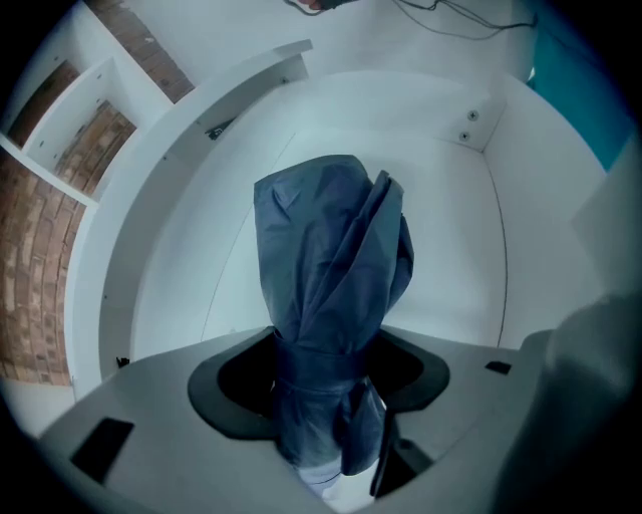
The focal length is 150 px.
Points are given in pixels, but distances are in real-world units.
Distance from point [246, 305] to point [180, 280]? The distance from point [180, 280] to point [246, 305] is 74 millimeters.
Find an open white drawer. Give the pixel, then the depth in millimeters. [451, 252], 113 millimeters
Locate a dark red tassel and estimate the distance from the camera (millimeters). I don't see the dark red tassel anywhere in the frame.
